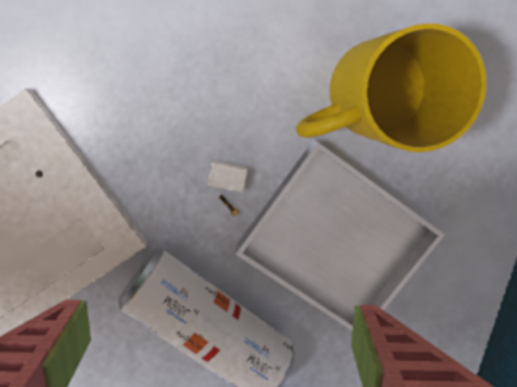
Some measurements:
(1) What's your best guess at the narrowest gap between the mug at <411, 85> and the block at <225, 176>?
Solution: 2.0 inches
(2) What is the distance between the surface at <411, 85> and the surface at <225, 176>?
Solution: 6.1 inches
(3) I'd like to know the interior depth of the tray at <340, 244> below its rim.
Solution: 0.6 inches
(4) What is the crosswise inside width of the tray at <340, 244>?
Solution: 3.8 inches
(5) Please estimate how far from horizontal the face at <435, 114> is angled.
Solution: 90 degrees
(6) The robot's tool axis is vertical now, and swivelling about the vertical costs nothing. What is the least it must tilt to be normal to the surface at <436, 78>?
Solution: 90 degrees
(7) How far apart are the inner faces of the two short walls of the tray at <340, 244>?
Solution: 4.6 inches
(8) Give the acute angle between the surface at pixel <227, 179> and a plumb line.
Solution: 90 degrees
